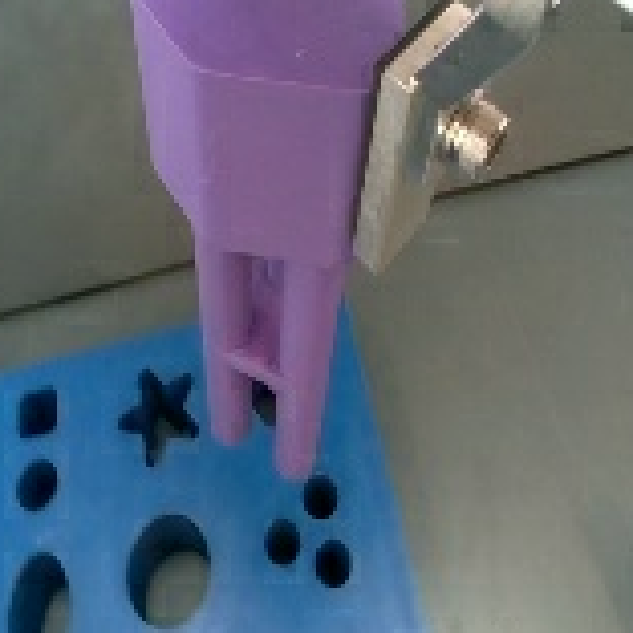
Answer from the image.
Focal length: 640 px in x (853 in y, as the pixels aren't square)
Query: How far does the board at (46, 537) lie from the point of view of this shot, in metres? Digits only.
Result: 0.327
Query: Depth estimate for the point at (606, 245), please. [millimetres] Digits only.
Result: 471
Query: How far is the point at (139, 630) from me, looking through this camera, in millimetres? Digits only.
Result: 311
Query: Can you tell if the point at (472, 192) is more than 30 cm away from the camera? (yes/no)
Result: yes
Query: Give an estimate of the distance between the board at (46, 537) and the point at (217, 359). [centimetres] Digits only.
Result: 17.8
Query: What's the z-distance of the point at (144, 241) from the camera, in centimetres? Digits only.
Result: 44.1
